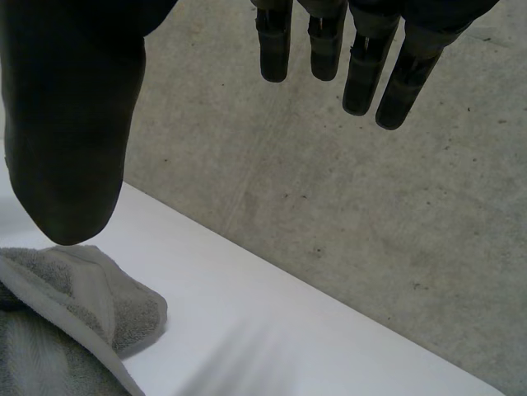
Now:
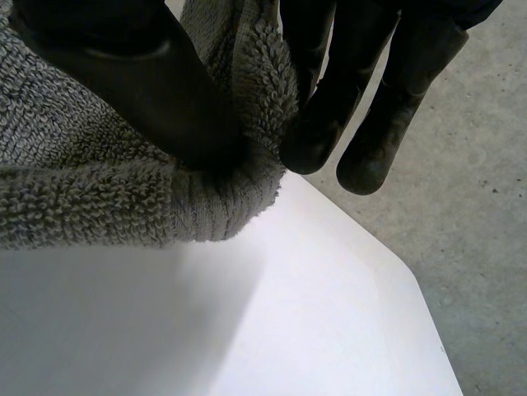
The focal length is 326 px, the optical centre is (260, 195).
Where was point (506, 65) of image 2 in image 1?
out of view
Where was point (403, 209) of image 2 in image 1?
[481, 335]
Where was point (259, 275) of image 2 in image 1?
out of view
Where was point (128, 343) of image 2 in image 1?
out of view
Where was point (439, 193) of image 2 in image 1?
[515, 313]
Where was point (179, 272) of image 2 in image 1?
out of view
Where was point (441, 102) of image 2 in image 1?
[484, 228]
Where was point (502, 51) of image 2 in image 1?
[525, 176]
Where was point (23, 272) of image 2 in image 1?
out of view
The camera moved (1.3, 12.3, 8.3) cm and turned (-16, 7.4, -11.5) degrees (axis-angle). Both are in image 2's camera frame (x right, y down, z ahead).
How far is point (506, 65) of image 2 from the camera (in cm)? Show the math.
Same point in image 1: out of view, so can't triangulate
Estimated depth ≈ 52.6 cm
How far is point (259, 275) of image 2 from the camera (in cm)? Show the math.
Same point in image 1: out of view, so can't triangulate
Estimated depth ≈ 28.8 cm
